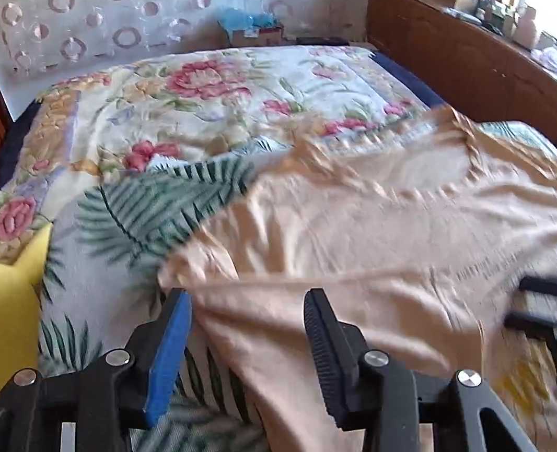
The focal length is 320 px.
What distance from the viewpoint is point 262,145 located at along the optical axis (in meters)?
0.615

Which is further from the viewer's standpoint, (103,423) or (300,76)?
(300,76)

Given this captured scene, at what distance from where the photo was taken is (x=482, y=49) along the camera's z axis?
1.109 metres

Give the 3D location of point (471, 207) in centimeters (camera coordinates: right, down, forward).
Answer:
(17.5, -1.5, 25.4)

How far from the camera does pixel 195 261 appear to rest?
0.186m

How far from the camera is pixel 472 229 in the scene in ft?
0.780

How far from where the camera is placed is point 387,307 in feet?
0.616

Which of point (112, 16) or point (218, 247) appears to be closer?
point (218, 247)

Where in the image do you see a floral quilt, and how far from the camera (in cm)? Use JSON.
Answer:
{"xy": [203, 104], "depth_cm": 82.6}

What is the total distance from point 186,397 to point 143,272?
0.089 m

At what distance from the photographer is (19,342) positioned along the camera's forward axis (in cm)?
26.9

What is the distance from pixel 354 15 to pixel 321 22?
0.806 feet

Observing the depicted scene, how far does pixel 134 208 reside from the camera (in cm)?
23.5

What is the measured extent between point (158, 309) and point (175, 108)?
0.757m

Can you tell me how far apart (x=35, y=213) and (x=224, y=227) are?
47.1 cm

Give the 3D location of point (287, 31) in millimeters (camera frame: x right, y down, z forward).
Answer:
(79, -1160, 1685)

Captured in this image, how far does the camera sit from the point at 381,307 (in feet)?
0.616

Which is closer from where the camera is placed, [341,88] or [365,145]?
[365,145]
